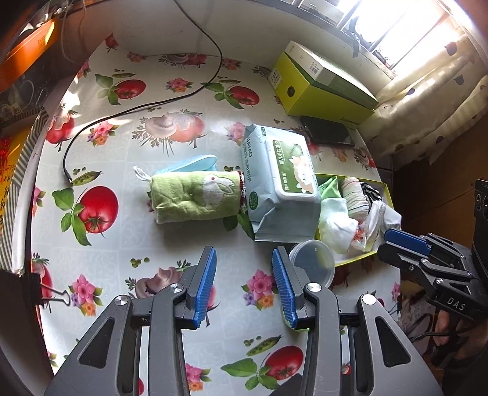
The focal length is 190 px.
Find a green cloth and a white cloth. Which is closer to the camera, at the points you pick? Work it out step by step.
Green cloth: at (180, 196), depth ≈ 20.3 cm
White cloth: at (338, 227), depth ≈ 24.8 cm
Compare the depths: 20.3 < 24.8
Answer: green cloth
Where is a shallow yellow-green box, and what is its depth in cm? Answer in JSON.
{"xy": [300, 98], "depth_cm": 33.0}
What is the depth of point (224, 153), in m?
0.290
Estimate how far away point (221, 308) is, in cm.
21.4
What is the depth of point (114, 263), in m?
0.189
